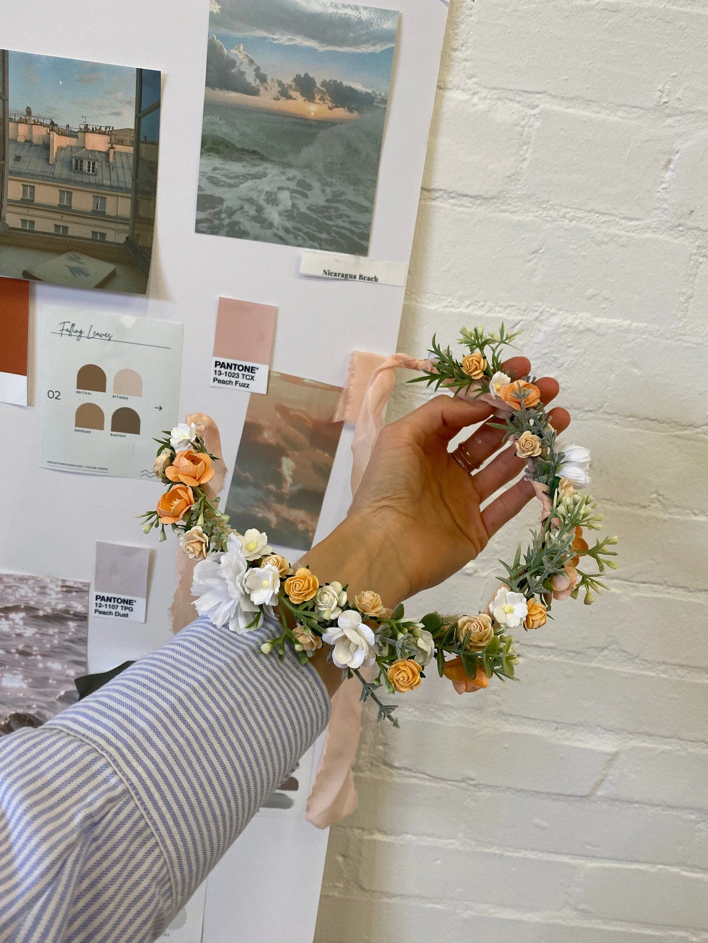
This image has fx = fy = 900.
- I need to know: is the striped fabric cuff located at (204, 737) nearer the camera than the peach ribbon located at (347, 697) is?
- yes
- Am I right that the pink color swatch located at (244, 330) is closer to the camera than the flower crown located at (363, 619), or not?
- no
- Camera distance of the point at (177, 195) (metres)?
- approximately 0.572 metres
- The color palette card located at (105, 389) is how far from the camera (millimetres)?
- approximately 612 millimetres
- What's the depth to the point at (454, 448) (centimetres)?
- approximately 61.8 centimetres
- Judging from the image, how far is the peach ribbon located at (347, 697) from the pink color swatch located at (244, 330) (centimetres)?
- approximately 26.4 centimetres
